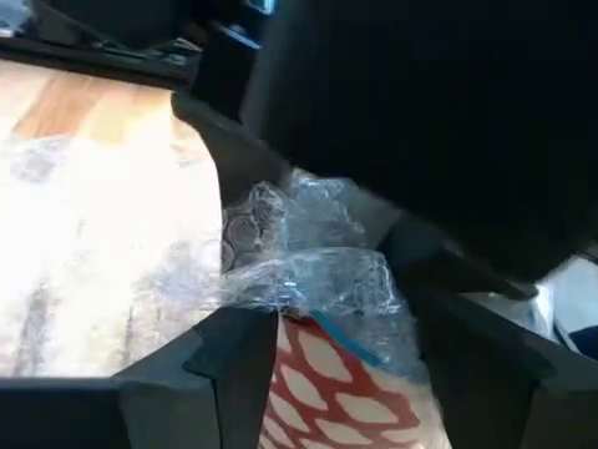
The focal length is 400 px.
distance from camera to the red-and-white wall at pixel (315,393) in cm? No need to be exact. 11 cm
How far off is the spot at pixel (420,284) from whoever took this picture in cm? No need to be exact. 10 cm
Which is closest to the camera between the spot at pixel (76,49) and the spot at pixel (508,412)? the spot at pixel (508,412)
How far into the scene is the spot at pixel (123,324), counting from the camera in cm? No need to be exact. 19 cm
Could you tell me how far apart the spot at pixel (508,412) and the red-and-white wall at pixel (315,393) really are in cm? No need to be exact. 6 cm
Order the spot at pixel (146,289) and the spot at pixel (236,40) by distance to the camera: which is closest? the spot at pixel (236,40)
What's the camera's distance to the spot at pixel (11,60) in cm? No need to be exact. 33 cm
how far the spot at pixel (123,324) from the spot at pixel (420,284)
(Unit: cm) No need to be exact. 15 cm
